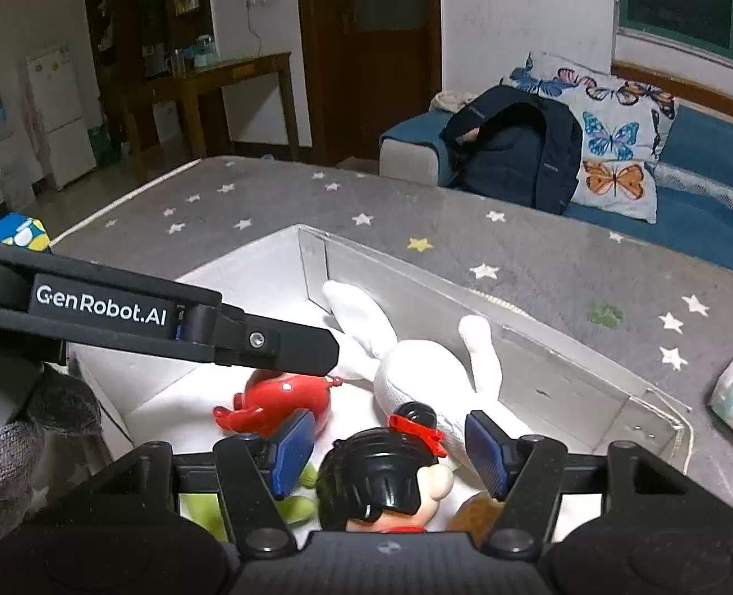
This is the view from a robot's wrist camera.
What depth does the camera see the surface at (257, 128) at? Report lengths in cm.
Close to 264.0 centimeters.
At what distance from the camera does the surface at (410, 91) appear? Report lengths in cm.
Close to 215.1 centimeters.
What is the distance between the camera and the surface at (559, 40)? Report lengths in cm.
Roughly 140.7 centimeters from the viewpoint.
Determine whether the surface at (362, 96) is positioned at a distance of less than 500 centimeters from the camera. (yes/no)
yes
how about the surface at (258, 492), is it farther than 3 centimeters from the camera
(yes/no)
yes
